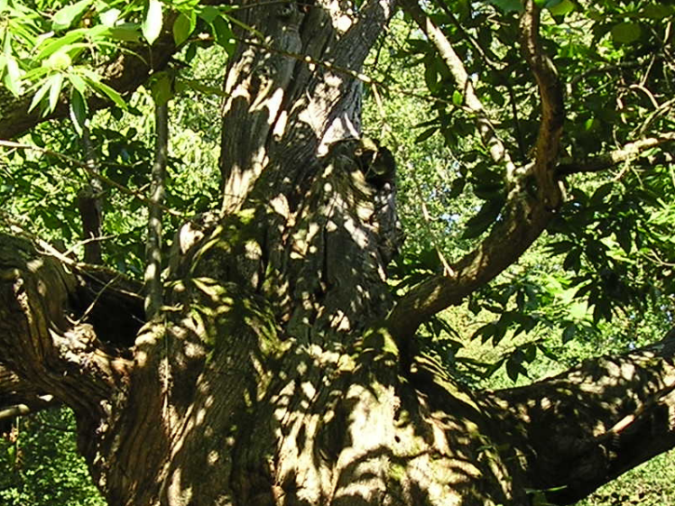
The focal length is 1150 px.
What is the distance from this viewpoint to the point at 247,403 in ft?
18.1

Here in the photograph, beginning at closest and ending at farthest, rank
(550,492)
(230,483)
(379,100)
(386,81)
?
(230,483) < (550,492) < (386,81) < (379,100)

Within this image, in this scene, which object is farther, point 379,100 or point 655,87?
point 379,100

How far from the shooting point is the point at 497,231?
5332 millimetres

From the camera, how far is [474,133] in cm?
770

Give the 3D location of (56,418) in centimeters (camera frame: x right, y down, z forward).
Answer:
(-374, 220, 1502)

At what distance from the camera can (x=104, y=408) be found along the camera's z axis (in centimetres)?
580

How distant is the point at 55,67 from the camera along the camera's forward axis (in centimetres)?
346

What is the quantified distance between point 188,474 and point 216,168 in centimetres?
1077

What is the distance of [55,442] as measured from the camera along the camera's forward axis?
14765mm

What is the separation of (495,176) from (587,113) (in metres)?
0.67

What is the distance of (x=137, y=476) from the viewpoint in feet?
17.8

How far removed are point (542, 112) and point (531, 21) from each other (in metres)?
0.35

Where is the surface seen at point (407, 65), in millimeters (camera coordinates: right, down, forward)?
(339, -931, 5898)

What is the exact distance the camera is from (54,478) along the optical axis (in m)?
14.3

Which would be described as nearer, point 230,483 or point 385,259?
point 230,483

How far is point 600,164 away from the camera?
4.80 metres

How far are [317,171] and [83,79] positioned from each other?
3443 millimetres

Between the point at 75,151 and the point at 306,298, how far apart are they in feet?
10.1

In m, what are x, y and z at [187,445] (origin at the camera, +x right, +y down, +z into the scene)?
(-0.70, 0.90, 5.32)

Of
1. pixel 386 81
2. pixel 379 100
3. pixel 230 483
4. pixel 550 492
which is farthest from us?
pixel 379 100

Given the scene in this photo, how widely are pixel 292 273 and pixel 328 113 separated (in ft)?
4.19
